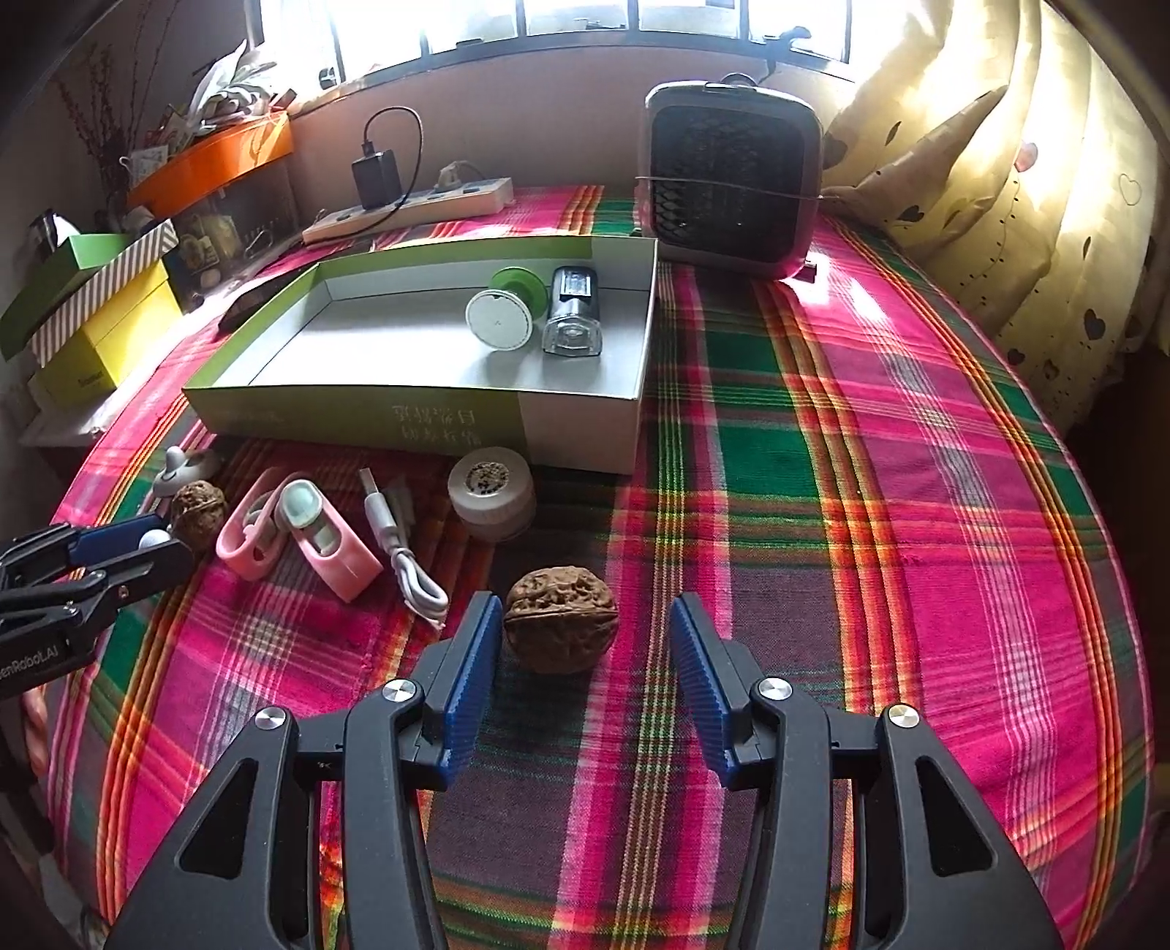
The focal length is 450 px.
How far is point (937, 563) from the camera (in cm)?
12.7
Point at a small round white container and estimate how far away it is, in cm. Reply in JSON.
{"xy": [492, 492], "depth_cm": 13.6}
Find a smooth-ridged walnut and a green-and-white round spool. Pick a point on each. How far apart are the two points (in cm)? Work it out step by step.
Smooth-ridged walnut: pixel (561, 618), depth ≈ 10.6 cm
Green-and-white round spool: pixel (505, 311), depth ≈ 19.5 cm
Offset across the image ≈ 11.8 cm
Depth offset = 19.5 - 10.6 = 8.9 cm
Straight-line distance = √(offset across the image² + depth offset²) = √(11.8² + 8.9²) = 14.8 cm
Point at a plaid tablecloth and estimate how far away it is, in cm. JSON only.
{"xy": [842, 454], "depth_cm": 16.3}
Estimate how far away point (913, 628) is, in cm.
11.4
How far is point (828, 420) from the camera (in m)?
0.174
